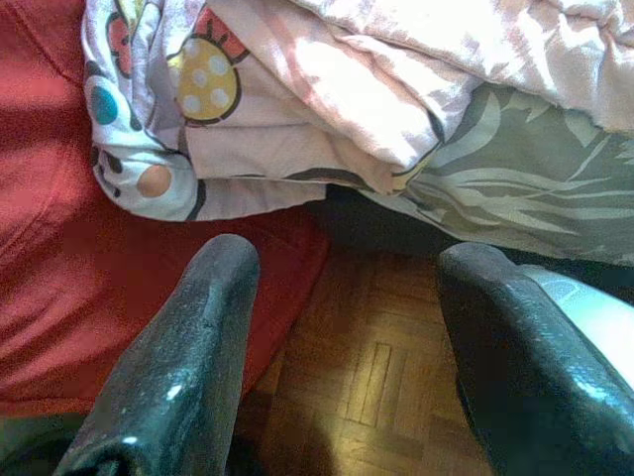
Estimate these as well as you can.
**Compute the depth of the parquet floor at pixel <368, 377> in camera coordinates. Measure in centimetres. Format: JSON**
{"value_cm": 63.1}

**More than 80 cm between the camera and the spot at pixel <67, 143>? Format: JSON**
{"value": false}

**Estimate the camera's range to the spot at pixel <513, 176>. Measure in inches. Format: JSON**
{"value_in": 12.9}

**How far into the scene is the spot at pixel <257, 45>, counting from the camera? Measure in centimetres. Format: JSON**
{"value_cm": 28.0}

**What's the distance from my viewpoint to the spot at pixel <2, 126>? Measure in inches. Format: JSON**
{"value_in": 11.1}

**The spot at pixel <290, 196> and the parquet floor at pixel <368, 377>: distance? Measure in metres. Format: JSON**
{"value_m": 0.365}

